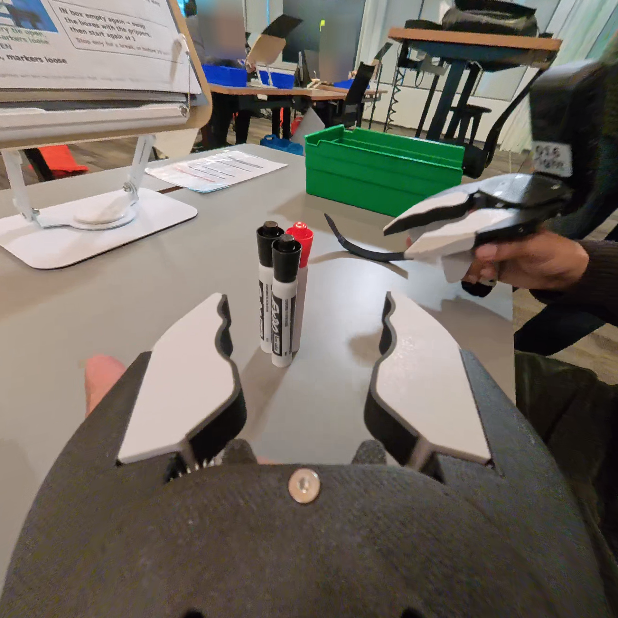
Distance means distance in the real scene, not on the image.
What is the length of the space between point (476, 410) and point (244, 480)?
0.197 ft

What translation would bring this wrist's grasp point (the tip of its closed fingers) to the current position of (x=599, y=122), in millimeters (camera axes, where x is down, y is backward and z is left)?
(-133, -52, -222)

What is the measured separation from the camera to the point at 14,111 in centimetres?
20.9

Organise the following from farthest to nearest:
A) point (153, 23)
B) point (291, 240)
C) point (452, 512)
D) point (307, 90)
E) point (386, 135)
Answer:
point (307, 90) → point (386, 135) → point (153, 23) → point (291, 240) → point (452, 512)

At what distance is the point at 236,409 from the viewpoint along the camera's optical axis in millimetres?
72

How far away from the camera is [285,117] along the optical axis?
293.0cm

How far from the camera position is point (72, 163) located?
218.2cm

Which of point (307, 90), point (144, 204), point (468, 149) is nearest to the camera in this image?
point (144, 204)

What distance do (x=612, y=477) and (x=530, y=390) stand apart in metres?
0.101

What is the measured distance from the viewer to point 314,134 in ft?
1.639

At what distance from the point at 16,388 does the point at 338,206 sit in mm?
494

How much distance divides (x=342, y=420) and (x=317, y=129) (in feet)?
11.007

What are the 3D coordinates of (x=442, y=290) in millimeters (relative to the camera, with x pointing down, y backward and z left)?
(-24, -337, -173)

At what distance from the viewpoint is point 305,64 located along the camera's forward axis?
10.566 feet

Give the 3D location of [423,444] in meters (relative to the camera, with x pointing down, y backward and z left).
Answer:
(0.032, -0.061, -0.027)

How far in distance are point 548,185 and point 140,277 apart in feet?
1.381

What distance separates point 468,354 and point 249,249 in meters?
0.325

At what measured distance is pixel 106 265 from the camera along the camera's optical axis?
30.8cm

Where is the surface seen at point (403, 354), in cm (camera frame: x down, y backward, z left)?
(1.5, -8.6, -3.1)

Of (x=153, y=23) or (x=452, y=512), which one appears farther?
(x=153, y=23)

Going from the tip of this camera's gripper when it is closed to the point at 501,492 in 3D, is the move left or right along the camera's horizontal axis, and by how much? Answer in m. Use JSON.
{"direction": "right", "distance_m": 0.041}

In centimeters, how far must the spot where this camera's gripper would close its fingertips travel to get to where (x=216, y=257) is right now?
24.2

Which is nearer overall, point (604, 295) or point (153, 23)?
point (604, 295)

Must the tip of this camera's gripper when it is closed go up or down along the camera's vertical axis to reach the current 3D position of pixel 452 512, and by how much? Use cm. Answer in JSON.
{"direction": "down", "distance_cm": 4.5}

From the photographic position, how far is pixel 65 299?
0.262 meters

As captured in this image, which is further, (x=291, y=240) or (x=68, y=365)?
(x=68, y=365)

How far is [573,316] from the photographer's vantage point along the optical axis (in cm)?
78.1
